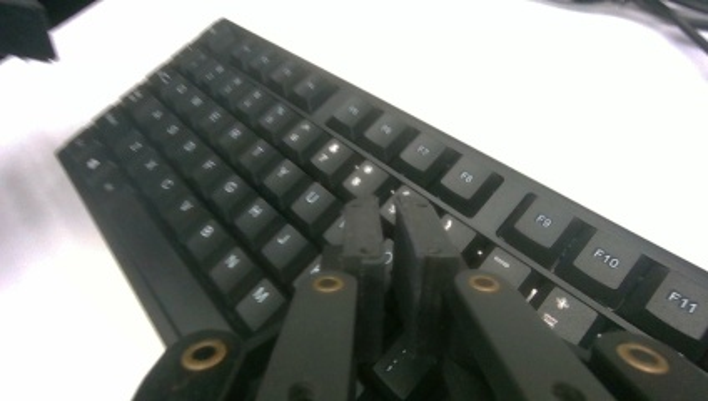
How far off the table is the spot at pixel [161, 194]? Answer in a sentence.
It's 19 millimeters up.
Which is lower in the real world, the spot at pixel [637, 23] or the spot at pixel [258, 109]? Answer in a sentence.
It's the spot at pixel [637, 23].
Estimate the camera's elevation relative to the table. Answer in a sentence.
The camera is at 132 millimeters.
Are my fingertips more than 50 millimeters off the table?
no
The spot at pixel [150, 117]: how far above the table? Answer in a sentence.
Its height is 20 millimeters.
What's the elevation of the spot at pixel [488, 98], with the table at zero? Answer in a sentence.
It's 0 millimeters up.
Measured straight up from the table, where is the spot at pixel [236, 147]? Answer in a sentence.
It's 21 millimeters up.
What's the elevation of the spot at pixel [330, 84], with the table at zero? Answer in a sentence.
It's 22 millimeters up.
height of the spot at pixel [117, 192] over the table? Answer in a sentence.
Its height is 18 millimeters.
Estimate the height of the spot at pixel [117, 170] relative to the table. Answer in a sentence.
Its height is 17 millimeters.
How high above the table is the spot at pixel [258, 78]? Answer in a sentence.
It's 19 millimeters up.
